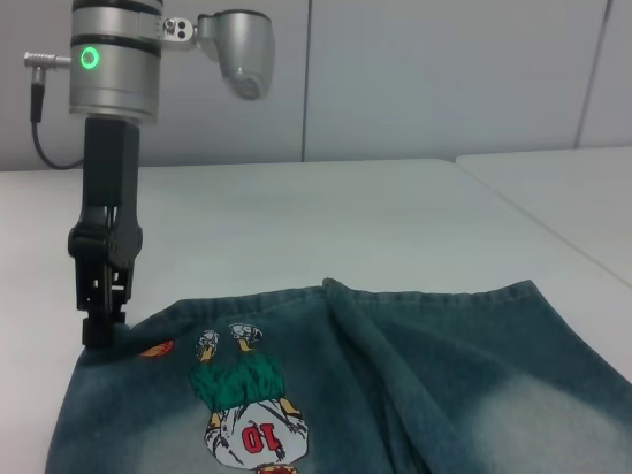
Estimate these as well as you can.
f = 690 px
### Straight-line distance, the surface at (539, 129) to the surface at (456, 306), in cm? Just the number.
45.9

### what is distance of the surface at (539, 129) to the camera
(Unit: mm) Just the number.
916

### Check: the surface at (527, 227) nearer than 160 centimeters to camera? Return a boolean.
True

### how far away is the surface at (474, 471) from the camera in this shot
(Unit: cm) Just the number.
36.0

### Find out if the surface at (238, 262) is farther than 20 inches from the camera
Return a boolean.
True

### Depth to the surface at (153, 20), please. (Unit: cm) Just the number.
42.2

